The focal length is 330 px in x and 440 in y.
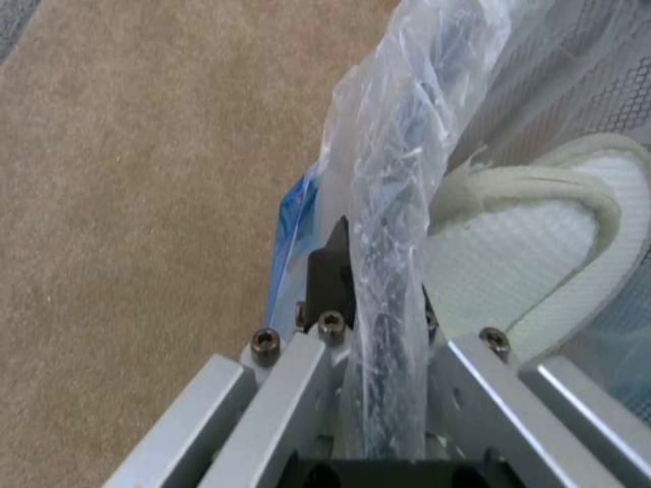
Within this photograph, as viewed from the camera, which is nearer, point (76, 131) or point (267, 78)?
point (76, 131)

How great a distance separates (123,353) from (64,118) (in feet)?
0.838

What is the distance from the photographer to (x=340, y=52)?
24.18 inches

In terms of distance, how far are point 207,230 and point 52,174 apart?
19.5cm

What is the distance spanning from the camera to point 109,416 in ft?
1.178

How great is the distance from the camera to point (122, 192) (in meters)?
0.430

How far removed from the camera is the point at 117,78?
47.4cm

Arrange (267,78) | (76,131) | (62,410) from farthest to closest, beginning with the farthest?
1. (267,78)
2. (76,131)
3. (62,410)

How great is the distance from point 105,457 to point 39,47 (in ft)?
1.387

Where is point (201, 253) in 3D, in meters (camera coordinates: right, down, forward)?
(-0.162, 0.007, 0.437)

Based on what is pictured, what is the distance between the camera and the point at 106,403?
36.1 cm

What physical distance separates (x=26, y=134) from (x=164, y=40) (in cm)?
21.0

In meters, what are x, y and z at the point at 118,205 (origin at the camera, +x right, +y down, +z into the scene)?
(-0.266, -0.039, 0.424)

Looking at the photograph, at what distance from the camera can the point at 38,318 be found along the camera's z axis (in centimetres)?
36.6

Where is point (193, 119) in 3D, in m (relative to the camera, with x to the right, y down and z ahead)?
(-0.193, -0.141, 0.488)

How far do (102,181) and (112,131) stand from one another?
0.060 meters

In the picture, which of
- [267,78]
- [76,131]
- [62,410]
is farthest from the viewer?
[267,78]

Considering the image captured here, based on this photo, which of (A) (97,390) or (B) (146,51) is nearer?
(A) (97,390)

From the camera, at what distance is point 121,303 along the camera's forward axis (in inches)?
15.46

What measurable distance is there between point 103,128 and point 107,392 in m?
0.263

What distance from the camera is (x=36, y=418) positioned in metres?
0.341

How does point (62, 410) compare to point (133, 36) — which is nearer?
point (62, 410)

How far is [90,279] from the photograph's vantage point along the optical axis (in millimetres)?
391
